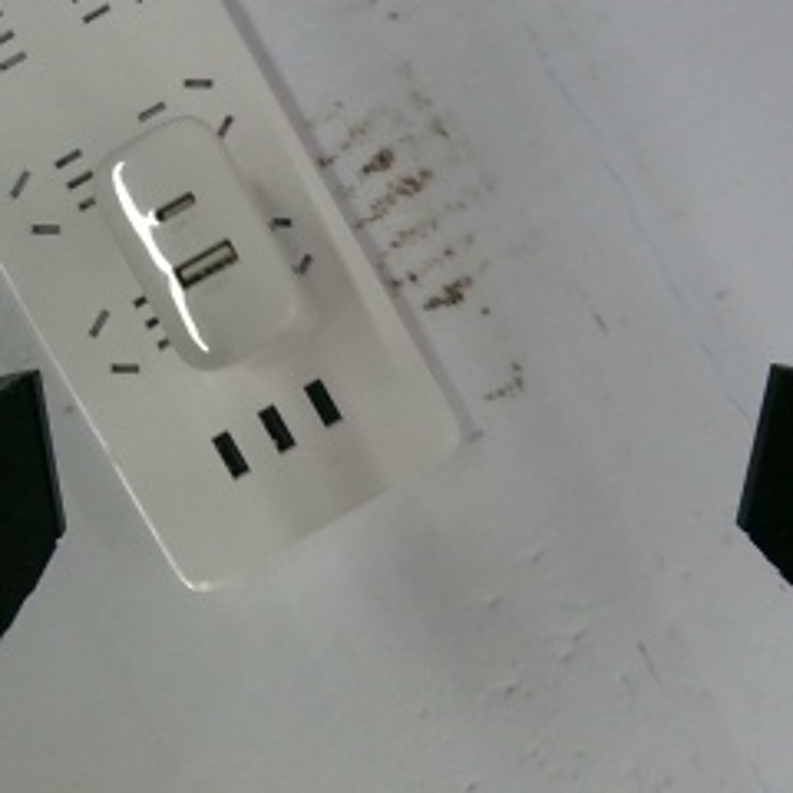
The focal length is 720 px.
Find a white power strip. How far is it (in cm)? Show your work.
Location: (256, 444)
Endpoints: (23, 301), (300, 140)
Size in the image = sqrt((300 - 23)**2 + (301 - 140)**2) = 320 px
True size ~ 8.4 cm
Distance from the camera = focal length * true size / size in the image = 720 * 8.4 / 320 = 18.9 cm
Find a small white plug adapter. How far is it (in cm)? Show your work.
Location: (189, 223)
Endpoints: (139, 136), (259, 352)
Size in the image = sqrt((259 - 139)**2 + (352 - 136)**2) = 247 px
True size ~ 6.3 cm
Distance from the camera = focal length * true size / size in the image = 720 * 6.3 / 247 = 18.4 cm
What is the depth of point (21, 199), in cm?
18.7
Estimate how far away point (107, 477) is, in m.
0.22
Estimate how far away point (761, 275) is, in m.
0.22
